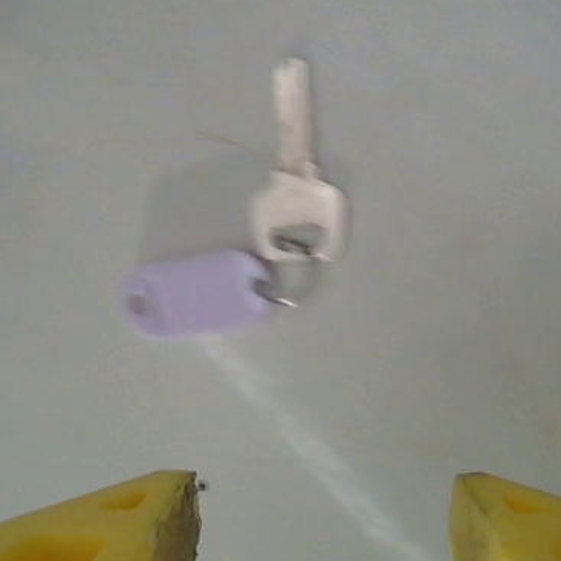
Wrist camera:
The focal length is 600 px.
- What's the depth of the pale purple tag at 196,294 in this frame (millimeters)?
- 171 mm
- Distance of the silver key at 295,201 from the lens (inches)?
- 6.2 in
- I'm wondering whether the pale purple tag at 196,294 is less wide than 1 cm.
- No
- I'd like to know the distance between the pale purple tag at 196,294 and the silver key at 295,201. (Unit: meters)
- 0.040 m
